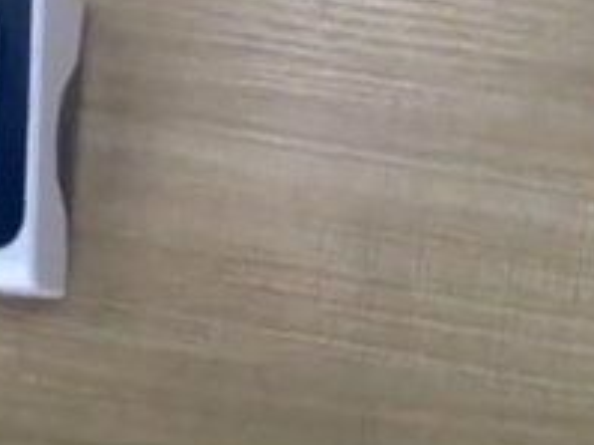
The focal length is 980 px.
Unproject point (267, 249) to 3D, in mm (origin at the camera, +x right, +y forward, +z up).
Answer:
(-11, 322, -9)

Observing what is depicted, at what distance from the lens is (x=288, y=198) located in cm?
32.4

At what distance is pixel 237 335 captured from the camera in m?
0.32

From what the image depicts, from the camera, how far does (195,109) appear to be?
0.32 meters

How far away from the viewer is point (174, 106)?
0.32 metres

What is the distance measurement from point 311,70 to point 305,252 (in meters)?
0.06

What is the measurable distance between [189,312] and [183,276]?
0.01 meters

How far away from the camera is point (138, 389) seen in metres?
0.32

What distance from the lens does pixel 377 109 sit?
328 mm

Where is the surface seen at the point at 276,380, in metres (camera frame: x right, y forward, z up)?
(-0.008, 0.321, -0.051)

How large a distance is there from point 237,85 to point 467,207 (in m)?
0.09

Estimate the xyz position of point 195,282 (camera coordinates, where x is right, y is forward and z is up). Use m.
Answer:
(-0.034, 0.320, -0.019)

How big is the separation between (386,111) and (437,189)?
3.0 centimetres

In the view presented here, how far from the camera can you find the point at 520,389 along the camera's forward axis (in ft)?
1.08

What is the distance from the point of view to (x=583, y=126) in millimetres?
334

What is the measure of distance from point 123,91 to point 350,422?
13.1cm

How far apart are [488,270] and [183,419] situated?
10.9cm

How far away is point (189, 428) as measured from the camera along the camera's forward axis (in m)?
0.32
